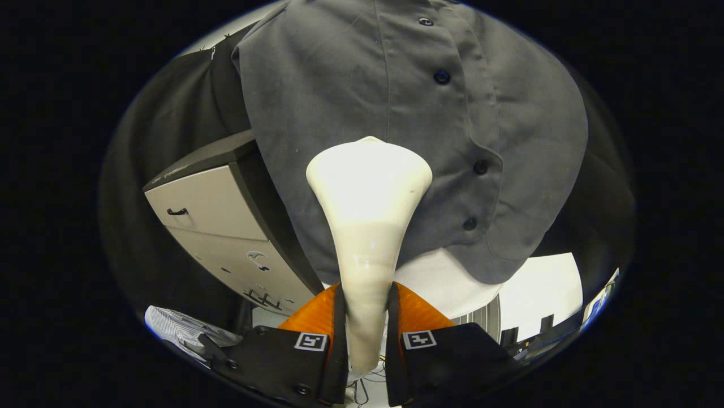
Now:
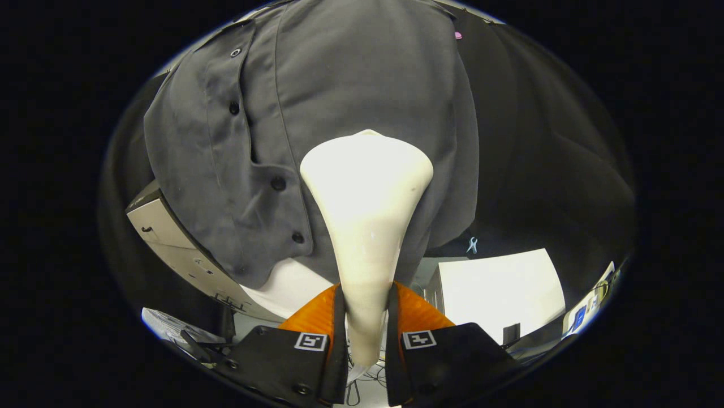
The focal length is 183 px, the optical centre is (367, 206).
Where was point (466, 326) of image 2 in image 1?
on the gripper
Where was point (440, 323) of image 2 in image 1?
on the gripper
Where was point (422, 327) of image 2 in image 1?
on the gripper
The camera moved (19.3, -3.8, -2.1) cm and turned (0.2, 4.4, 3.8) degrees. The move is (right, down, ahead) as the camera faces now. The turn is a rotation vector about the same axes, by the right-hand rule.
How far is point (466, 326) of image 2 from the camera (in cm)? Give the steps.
Match in image 1: it moves with the camera, so can't triangulate
Estimated depth ≈ 5.8 cm
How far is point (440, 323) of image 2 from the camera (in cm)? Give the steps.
Match in image 1: it moves with the camera, so can't triangulate
Estimated depth ≈ 7.1 cm
